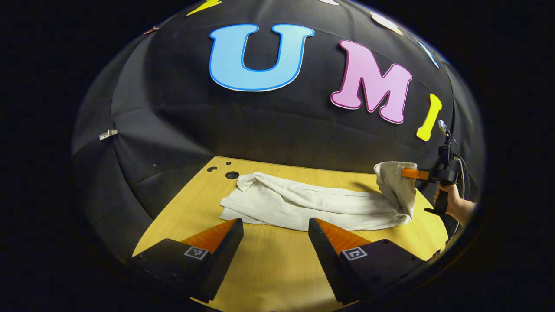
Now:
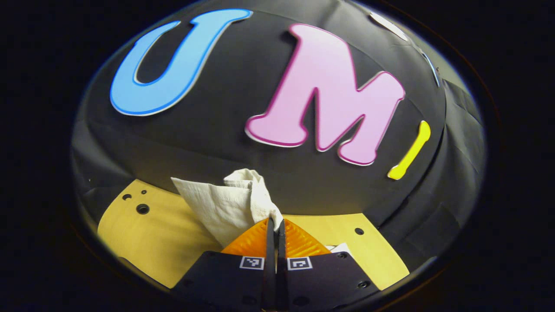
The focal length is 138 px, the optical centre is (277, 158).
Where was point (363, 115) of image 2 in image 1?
[389, 90]
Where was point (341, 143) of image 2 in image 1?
[380, 107]
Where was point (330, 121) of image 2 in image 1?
[371, 95]
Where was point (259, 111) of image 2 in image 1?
[335, 89]
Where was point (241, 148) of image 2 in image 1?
[327, 111]
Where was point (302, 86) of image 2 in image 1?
[354, 77]
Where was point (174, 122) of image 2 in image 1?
[283, 96]
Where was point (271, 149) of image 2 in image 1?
[343, 111]
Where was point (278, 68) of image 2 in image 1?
[342, 67]
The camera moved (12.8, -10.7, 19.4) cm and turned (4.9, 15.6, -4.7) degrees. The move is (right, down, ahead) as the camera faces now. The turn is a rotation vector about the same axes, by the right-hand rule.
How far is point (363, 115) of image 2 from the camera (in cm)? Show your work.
In image 1: (389, 90)
Lens distortion: too large to triangulate
Depth by eye ≈ 23.2 cm
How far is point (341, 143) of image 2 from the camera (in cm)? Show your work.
In image 1: (380, 107)
Lens distortion: too large to triangulate
Depth by eye ≈ 26.5 cm
